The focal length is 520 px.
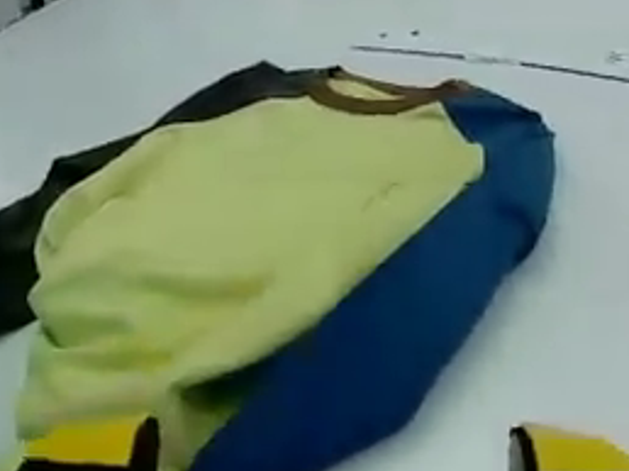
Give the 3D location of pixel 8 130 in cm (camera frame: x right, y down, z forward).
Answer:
(-38.5, -12.2, 55.4)

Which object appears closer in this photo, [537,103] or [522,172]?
[522,172]

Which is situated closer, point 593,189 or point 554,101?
point 593,189

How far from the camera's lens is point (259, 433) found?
165 mm

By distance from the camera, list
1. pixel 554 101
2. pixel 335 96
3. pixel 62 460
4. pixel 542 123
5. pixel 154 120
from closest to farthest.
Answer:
pixel 62 460 → pixel 542 123 → pixel 554 101 → pixel 335 96 → pixel 154 120

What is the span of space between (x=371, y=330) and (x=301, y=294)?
0.177ft

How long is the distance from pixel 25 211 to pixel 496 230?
338mm

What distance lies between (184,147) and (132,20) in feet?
2.016

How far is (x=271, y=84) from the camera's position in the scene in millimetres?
431

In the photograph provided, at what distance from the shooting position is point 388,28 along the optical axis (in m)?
0.509

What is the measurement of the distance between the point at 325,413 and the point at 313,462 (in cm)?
1.8

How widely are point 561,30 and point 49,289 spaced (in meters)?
0.471

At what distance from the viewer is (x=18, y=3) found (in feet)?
15.259

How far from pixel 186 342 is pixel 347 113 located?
215 mm

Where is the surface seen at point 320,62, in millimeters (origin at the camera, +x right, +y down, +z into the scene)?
(6, -165, 472)

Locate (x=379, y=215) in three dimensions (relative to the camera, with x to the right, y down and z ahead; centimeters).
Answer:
(3.5, -1.0, 27.3)

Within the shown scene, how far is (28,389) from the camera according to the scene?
8.74 inches

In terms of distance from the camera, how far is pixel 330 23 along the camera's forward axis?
0.564 m

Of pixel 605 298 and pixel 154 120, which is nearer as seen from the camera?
pixel 605 298

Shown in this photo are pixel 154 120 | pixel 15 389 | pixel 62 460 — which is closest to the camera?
pixel 62 460

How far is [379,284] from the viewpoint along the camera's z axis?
20.4 cm

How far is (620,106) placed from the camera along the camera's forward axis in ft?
1.017

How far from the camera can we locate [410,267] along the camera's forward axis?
210 mm
